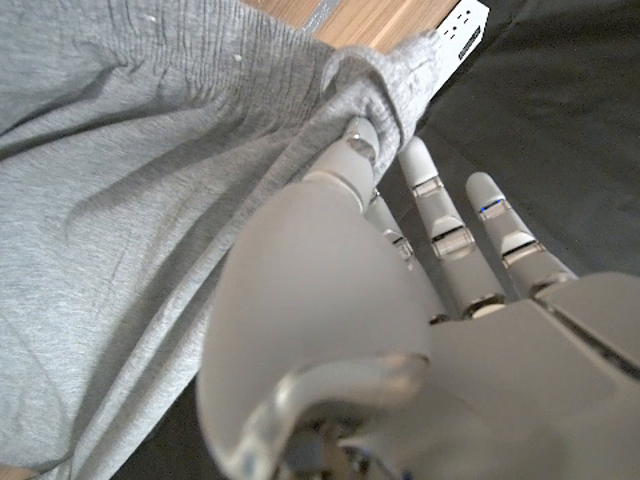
Point (163, 447) and point (543, 114): which of them is farther from the lens? point (163, 447)
What depth would a depth sensor at the camera report for point (628, 32)? around 17 inches
Where along the depth axis is point (288, 19), counting from the camera? around 12 inches
Work out how far point (400, 198) is from point (543, 114). around 10 inches
Tell me how far into the scene point (400, 198) sits, measured from the camera. around 21 inches
